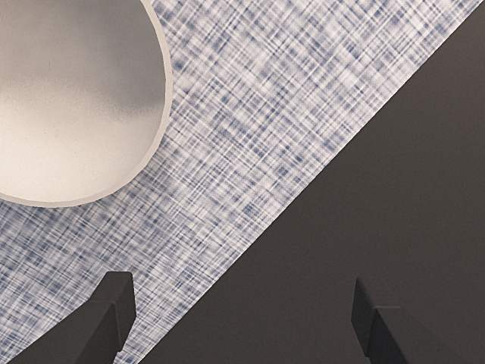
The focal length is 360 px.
<question>What's the spatial distance between pixel x=312, y=333 and the bowl located at x=79, y=97?
Options: 206 mm | 100 mm | 48 mm</question>
<answer>206 mm</answer>
<question>Tell me: pixel x=312, y=333 or the bowl located at x=79, y=97, which is nearer the camera?
Options: pixel x=312, y=333 | the bowl located at x=79, y=97</question>
<answer>the bowl located at x=79, y=97</answer>
<question>Pixel x=239, y=63 is it farther from camera than pixel x=196, y=295?
Options: No | Yes</question>
<answer>No</answer>
<question>Between pixel x=122, y=193 and pixel x=157, y=43, what's closest to the camera?
Options: pixel x=157, y=43 | pixel x=122, y=193</question>
<answer>pixel x=157, y=43</answer>
<question>How far does pixel x=480, y=285 lie from the point of view of this shot?
Options: 131 mm | 235 mm</question>
<answer>235 mm</answer>
<question>For this image, is pixel x=36, y=319 less than 100 mm away from the camera?
Options: Yes | No</question>
<answer>No</answer>
<question>How far do you reckon pixel x=122, y=193 is from pixel x=480, y=285?
Options: 128 mm | 235 mm | 70 mm | 38 mm</question>
<answer>235 mm</answer>
